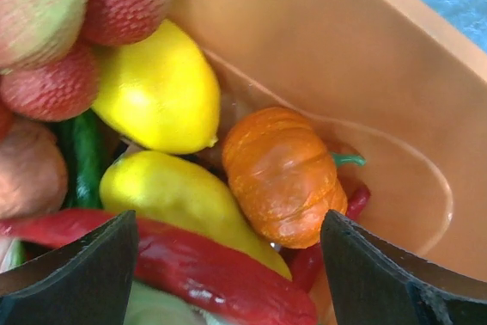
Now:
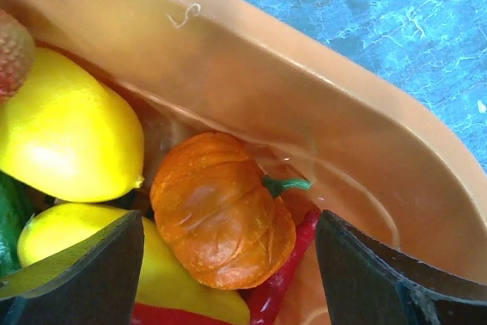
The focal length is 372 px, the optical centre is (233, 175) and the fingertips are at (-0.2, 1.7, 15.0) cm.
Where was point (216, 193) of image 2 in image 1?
[292, 150]
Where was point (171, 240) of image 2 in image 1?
[243, 190]
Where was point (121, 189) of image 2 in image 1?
[197, 145]
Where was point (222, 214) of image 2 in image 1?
[295, 170]
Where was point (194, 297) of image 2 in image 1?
[253, 245]
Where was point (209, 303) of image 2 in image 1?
[264, 253]
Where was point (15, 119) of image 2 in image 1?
[128, 65]
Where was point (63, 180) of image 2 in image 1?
[152, 128]
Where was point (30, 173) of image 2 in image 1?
[128, 115]
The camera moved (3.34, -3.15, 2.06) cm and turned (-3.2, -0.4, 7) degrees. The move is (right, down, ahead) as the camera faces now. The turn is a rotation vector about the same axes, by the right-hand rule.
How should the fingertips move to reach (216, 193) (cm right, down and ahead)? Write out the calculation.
Match in image 1: (292, 150)
Lens distortion: small
With the camera's turn undone = (292, 150) rotated by (3.2, 0.4, -7) degrees = (290, 122)
Shift in x = 290 - 216 = 74 px
Pixels from centre = 290 - 233 = 57 px
Depth = (focal length * move right - pixels from centre * move ahead) / shift = (372 * 3.34 - 57 * 2.06) / 74 = (1242.48 - 117.42) / 74 = 1125.06 / 74 = 15.2 cm
Right of the camera = (x - centre x) * depth / focal length = (216 - 233) * 15.2 / 372 = -0.7 cm
Down from the camera = (y - centre y) * depth / focal length = (193 - 175) * 15.2 / 372 = 0.7 cm
From the fingertips = (right, down, depth) - fingertips = (-0.7, 0.7, 15.2) - (-0.2, 1.7, 15.0) = (-0.5, -1.0, 0.2) cm
Is that point where the fingertips would close? maybe
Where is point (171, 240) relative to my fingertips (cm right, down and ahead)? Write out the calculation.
Match in image 1: (243, 190)
Lens distortion: small
With the camera's turn undone = (243, 190) rotated by (3.2, 0.4, -7) degrees = (246, 168)
Shift in x = 246 - 171 = 75 px
Pixels from centre = 246 - 233 = 13 px
Depth = (focal length * move right - pixels from centre * move ahead) / shift = (372 * 3.34 - 13 * 2.06) / 75 = (1242.48 - 26.78) / 75 = 1215.7 / 75 = 16.2 cm
Right of the camera = (x - centre x) * depth / focal length = (171 - 233) * 16.2 / 372 = -2.7 cm
Down from the camera = (y - centre y) * depth / focal length = (240 - 175) * 16.2 / 372 = 2.8 cm
From the fingertips = (right, down, depth) - fingertips = (-2.7, 2.8, 16.2) - (-0.2, 1.7, 15.0) = (-2.5, 1.1, 1.2) cm
Is that point where the fingertips would close? maybe
